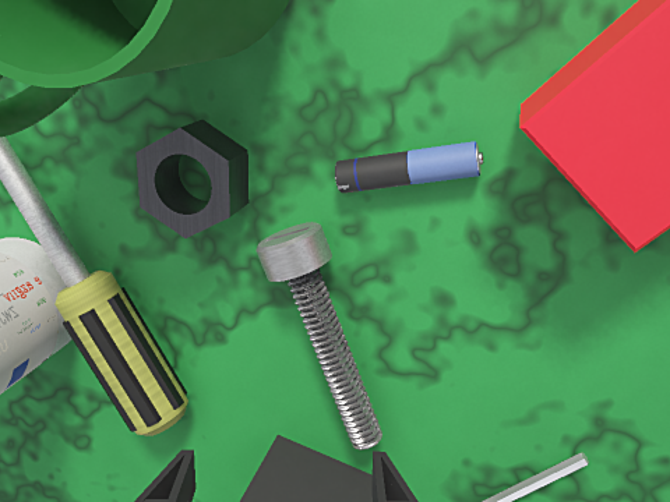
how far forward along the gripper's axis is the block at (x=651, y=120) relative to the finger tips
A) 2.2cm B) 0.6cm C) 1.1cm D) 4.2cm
A) 2.2cm
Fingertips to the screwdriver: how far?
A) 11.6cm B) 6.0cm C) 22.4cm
A) 11.6cm
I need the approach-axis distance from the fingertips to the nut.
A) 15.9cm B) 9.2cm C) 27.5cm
B) 9.2cm
